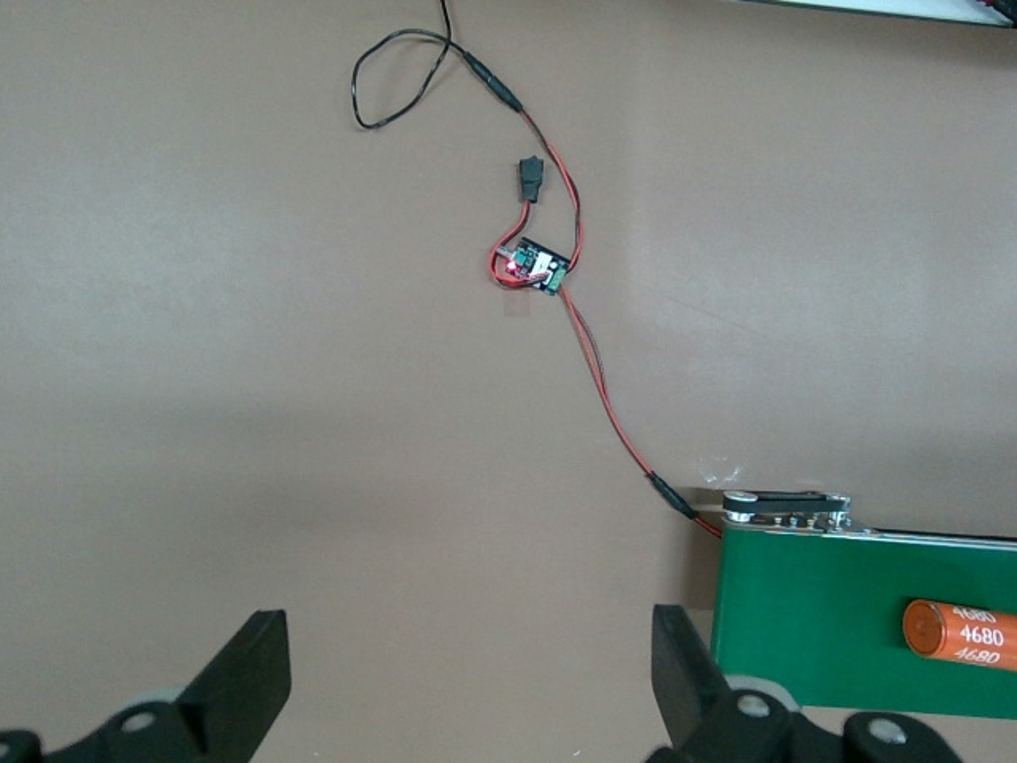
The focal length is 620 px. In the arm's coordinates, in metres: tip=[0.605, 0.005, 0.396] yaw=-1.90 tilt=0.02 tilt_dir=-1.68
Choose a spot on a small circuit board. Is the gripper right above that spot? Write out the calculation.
Small circuit board: pixel (539, 266)
Where the gripper would land: (496, 419)
Gap right in the image ~ 0.041 m
Gap up in the image ~ 0.138 m
Image right, in the arm's axes = (cos(yaw), sin(yaw)) = (cos(-1.90), sin(-1.90)) = (-0.323, -0.946)
Image up, in the arm's axes = (-sin(yaw), cos(yaw)) = (0.946, -0.323)
Move = gap right * image right + gap up * image up = 0.041 * (-0.323, -0.946) + 0.138 * (0.946, -0.323) = (0.117, -0.083) m
Target = tip + move = (0.605, 0.005) + (0.117, -0.083) = (0.722, -0.078) m
Length of the move = sqrt(0.117**2 + (-0.083)**2) = 0.143 m
Lined up (within 0.02 m)? 0.143 >= 0.02, so no
